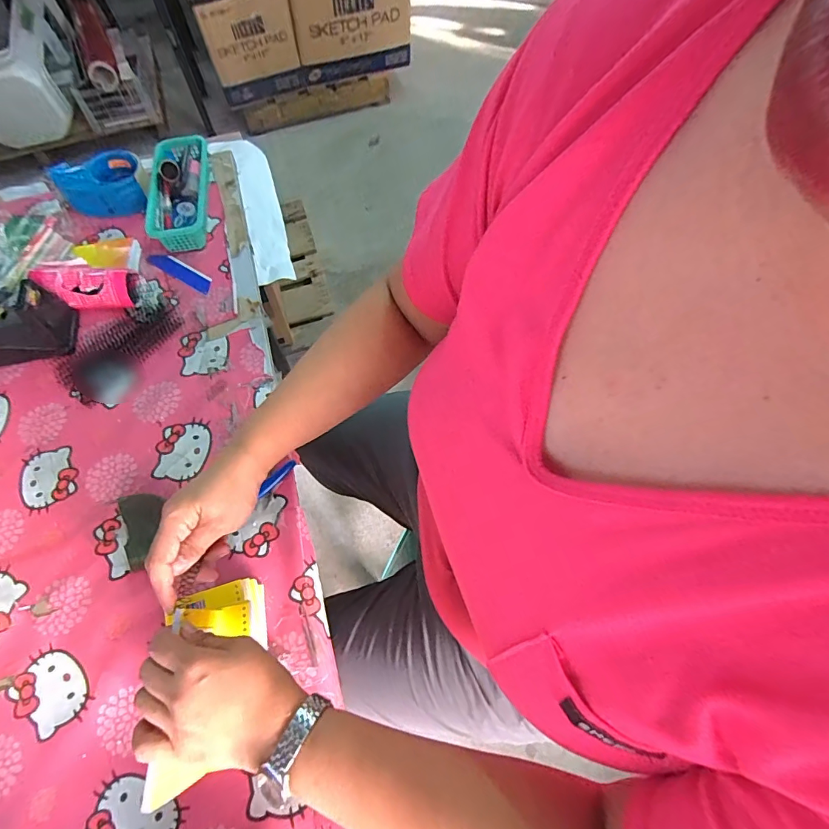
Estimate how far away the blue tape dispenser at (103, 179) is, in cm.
73.7
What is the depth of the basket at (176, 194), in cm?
73.3
